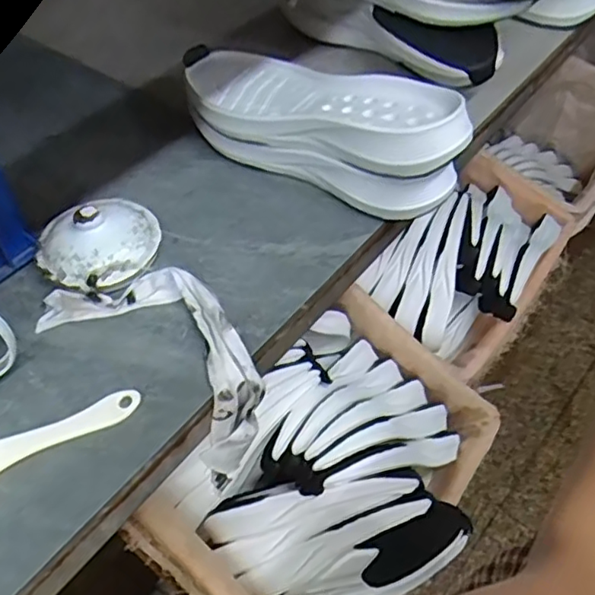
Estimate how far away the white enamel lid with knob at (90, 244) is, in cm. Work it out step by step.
Endpoints: (38, 239), (161, 239)
Actual span ≈ 10.1 cm
Apparent span = 161 − 38 = 123 px
Focal length ≈ 610 px
Depth = focal length × actual span / apparent span = 610 × 10.1 / 123 = 50.1 cm
